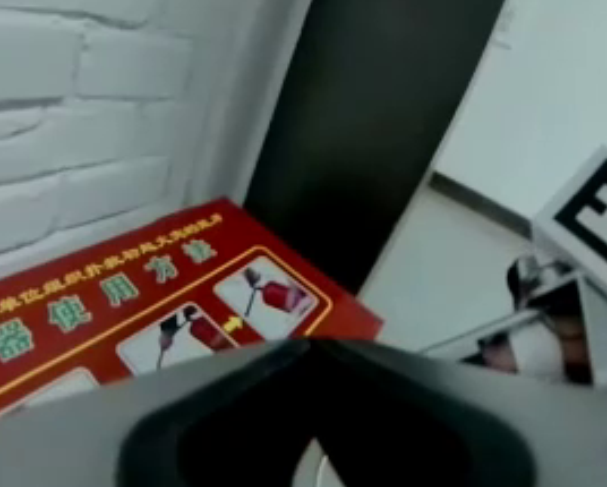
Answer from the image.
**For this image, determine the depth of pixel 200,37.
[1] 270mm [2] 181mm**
[1] 270mm

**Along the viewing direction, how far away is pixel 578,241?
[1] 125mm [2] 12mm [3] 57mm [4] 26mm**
[1] 125mm

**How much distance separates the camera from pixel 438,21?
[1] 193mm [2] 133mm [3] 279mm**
[3] 279mm

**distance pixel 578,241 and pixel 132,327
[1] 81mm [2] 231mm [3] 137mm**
[2] 231mm

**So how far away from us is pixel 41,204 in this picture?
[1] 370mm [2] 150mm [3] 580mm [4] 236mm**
[4] 236mm

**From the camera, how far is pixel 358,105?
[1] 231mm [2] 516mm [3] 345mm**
[3] 345mm

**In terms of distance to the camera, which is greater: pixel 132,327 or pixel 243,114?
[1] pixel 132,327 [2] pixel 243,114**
[2] pixel 243,114

